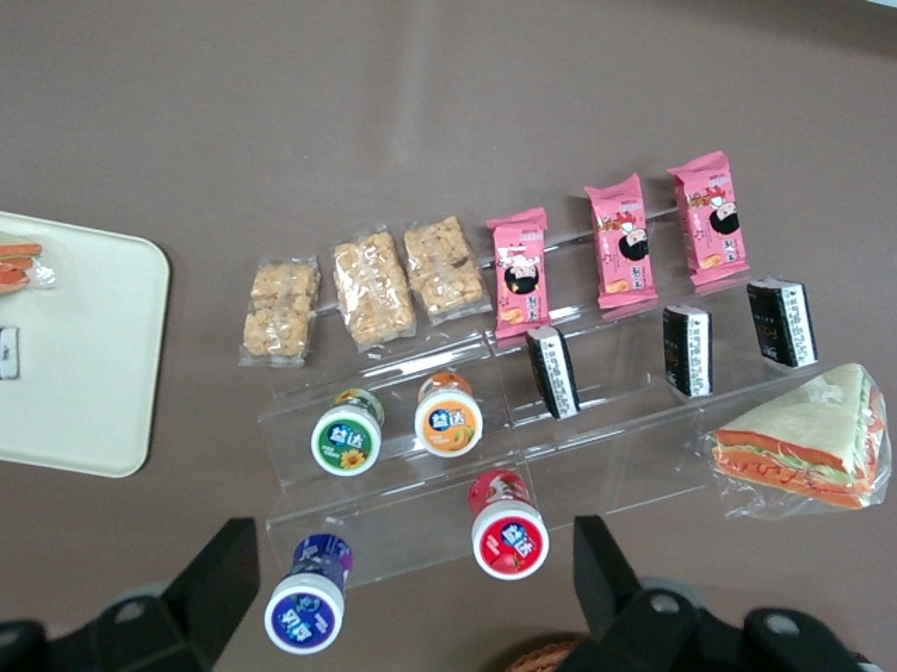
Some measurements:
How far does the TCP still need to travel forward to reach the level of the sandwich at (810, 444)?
Around 234 millimeters
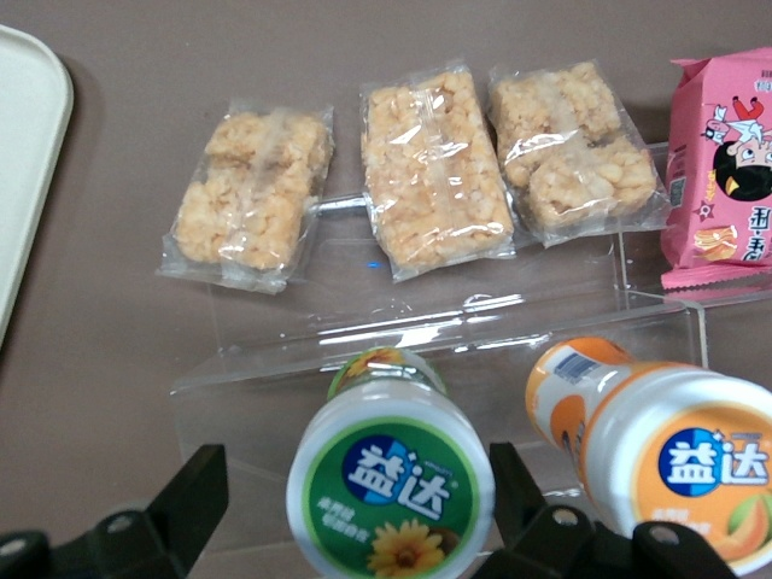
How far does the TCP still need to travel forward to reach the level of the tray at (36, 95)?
Around 144 millimeters
